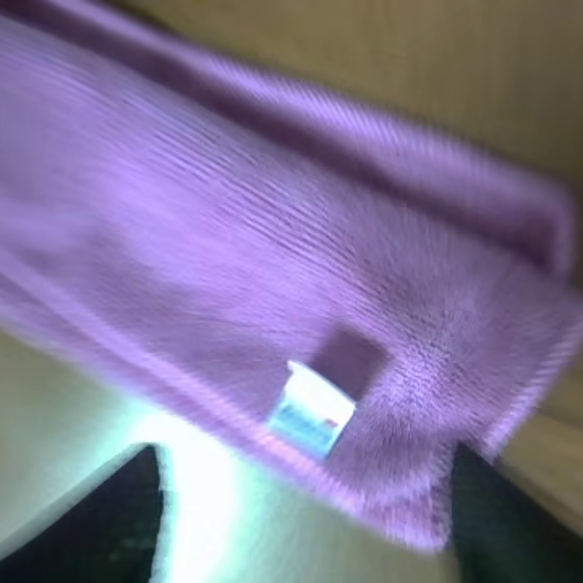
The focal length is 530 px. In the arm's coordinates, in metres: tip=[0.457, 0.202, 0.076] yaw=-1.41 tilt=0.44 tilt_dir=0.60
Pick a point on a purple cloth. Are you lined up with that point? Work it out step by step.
Purple cloth: at (190, 217)
Going straight down, the gripper lands at: (347, 387)
Offset right in the picture ~ -0.054 m
Offset up in the picture ~ 0.056 m
Picture right, in the arm's axes = (cos(yaw), sin(yaw)) = (cos(-1.41), sin(-1.41)) = (0.160, -0.987)
Picture up, in the arm's axes = (-sin(yaw), cos(yaw)) = (0.987, 0.160)
Move = offset right * picture right + offset up * picture up = -0.054 * (0.160, -0.987) + 0.056 * (0.987, 0.160) = (0.047, 0.062) m
New position = tip + move = (0.457, 0.202) + (0.047, 0.062) = (0.504, 0.264) m
Length of the move = sqrt(0.047**2 + 0.062**2) = 0.078 m
Lined up (within 0.02 m)? 0.078 >= 0.02, so no
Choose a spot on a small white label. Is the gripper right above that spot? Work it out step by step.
Small white label: at (311, 413)
Going straight down, the gripper lands at: (347, 387)
Offset right in the picture ~ -0.013 m
Offset up in the picture ~ -0.010 m
Picture right, in the arm's axes = (cos(yaw), sin(yaw)) = (cos(-1.41), sin(-1.41)) = (0.160, -0.987)
Picture up, in the arm's axes = (-sin(yaw), cos(yaw)) = (0.987, 0.160)
Move = offset right * picture right + offset up * picture up = -0.013 * (0.160, -0.987) + (-0.010) * (0.987, 0.160) = (-0.012, 0.011) m
New position = tip + move = (0.457, 0.202) + (-0.012, 0.011) = (0.445, 0.213) m
Length of the move = sqrt((-0.012)**2 + 0.011**2) = 0.016 m
Lined up (within 0.02 m)? 0.016 < 0.02, so yes
